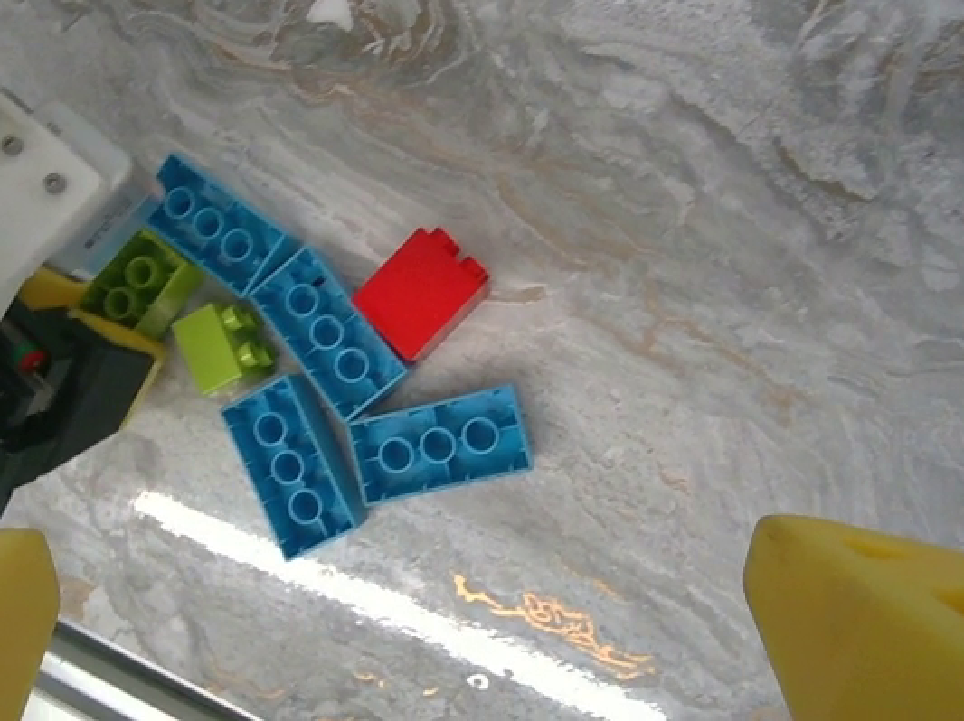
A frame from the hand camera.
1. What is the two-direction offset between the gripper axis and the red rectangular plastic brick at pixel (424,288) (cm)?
To line the gripper up with the red rectangular plastic brick at pixel (424,288) in its own frame, it should move 1.1 centimetres right and 3.7 centimetres down.
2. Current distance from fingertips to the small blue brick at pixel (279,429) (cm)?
It's 19.4 centimetres.
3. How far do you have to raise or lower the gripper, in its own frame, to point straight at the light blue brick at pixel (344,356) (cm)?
For the arm to point straight at the light blue brick at pixel (344,356), its up/down shift in the gripper's frame is 6.6 centimetres down.
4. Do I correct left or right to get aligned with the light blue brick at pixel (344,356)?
Should be left.
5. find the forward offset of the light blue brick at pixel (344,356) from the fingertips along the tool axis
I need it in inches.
Around 6.4 inches forward.
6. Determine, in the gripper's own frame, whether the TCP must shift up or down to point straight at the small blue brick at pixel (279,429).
In gripper coordinates, pointing straight at the small blue brick at pixel (279,429) requires the gripper to move down.
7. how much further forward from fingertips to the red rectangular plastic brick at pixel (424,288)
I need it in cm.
The red rectangular plastic brick at pixel (424,288): 16.3 centimetres.
